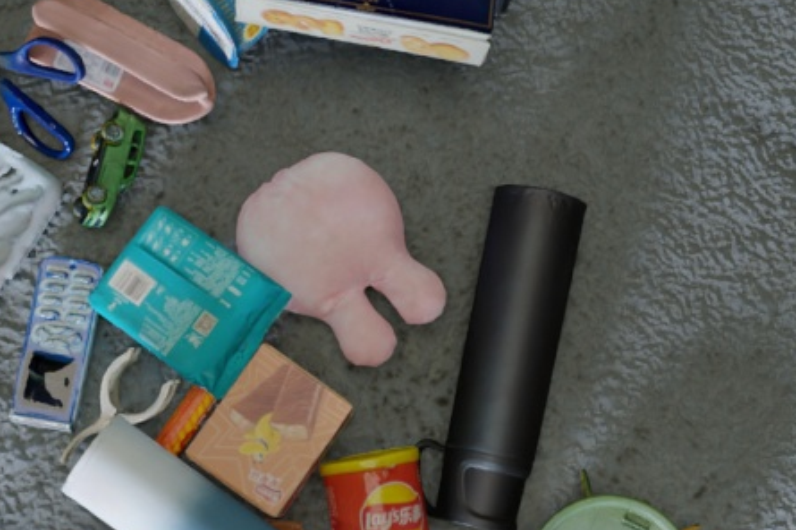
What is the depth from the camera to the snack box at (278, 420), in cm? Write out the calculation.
Edge pixels: (310, 373), (228, 488)
Physical size across the line of sight ~ 9.9 cm
Size in pixels = sqrt((310 - 228)**2 + (488 - 373)**2) = 141 px
Focal length ~ 1640 px
Distance = focal length * physical size / size in pixels = 1640 * 9.9 / 141 = 115.1 cm
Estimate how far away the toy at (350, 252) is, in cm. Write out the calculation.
Edge pixels: (254, 190), (393, 354)
Physical size across the line of sight ~ 15.6 cm
Size in pixels = sqrt((393 - 254)**2 + (354 - 190)**2) = 215 px
Distance = focal length * physical size / size in pixels = 1640 * 15.6 / 215 = 119.0 cm
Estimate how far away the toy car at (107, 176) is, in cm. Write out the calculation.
Edge pixels: (127, 110), (94, 229)
Physical size across the line of sight ~ 9.1 cm
Size in pixels = sqrt((127 - 94)**2 + (229 - 110)**2) = 123 px
Distance = focal length * physical size / size in pixels = 1640 * 9.1 / 123 = 121.3 cm
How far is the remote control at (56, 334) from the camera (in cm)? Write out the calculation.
Edge pixels: (74, 258), (40, 429)
Physical size across the line of sight ~ 12.7 cm
Size in pixels = sqrt((74 - 40)**2 + (429 - 258)**2) = 174 px
Distance = focal length * physical size / size in pixels = 1640 * 12.7 / 174 = 119.7 cm
